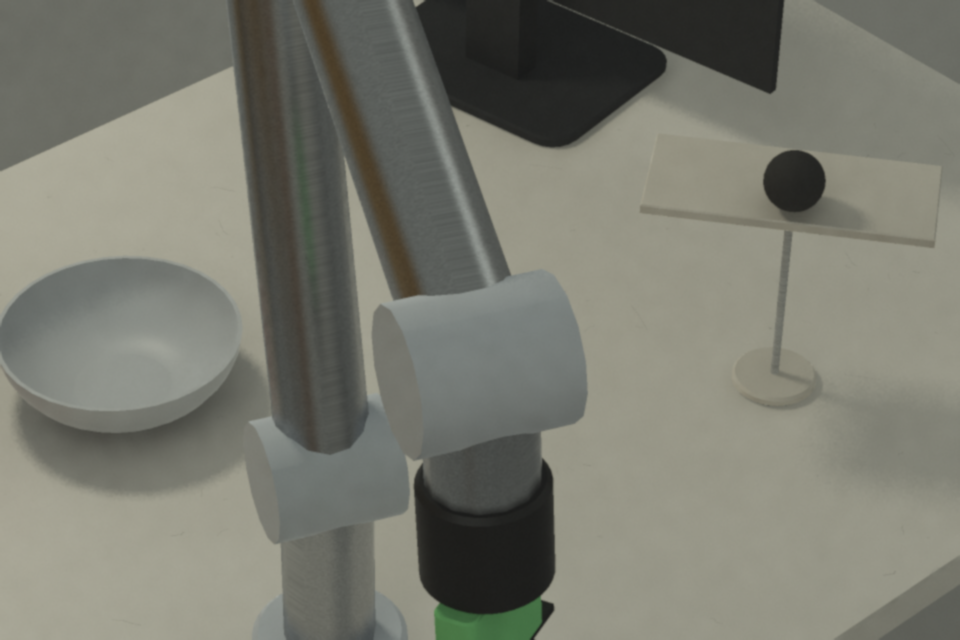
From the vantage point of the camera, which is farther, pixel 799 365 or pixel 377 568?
pixel 799 365

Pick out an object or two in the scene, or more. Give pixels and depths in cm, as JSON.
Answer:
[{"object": "bowl", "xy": [119, 342], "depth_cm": 220.1}]

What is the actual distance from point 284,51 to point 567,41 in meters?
0.849

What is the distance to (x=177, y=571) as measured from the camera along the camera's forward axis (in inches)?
79.51

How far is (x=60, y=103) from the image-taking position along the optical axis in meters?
2.646

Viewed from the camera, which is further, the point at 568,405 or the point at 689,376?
the point at 689,376

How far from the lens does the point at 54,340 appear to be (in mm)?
2185

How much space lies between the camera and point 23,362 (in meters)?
2.155

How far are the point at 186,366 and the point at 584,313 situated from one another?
0.303 meters

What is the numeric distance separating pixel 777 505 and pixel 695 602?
0.381 feet

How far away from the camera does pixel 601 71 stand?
8.140ft

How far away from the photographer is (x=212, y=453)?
2114 mm

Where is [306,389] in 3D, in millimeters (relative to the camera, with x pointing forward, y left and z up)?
(1785, 104, -42)

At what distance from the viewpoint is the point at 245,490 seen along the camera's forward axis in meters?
2.084

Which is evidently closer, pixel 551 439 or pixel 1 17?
pixel 551 439

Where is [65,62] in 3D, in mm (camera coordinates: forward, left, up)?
(2626, 365, 227)

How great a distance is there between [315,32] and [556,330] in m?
0.216

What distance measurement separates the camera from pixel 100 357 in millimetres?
2189
